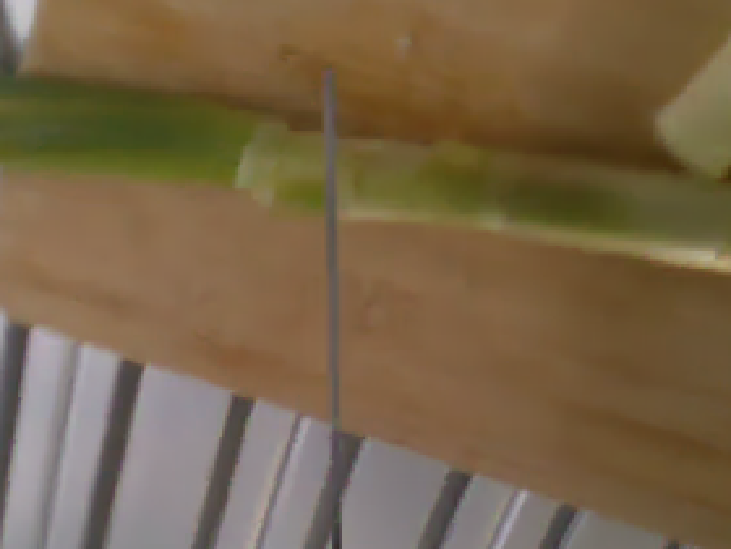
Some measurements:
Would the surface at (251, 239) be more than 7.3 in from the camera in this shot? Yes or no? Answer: yes
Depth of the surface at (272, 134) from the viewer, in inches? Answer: Looks like 12.2 in.
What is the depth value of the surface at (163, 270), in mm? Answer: Roughly 339 mm.
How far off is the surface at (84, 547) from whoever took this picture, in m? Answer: Its depth is about 0.408 m.
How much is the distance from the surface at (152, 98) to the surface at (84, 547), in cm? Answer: About 17.8 cm, straight-line.
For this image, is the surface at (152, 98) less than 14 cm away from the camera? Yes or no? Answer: no
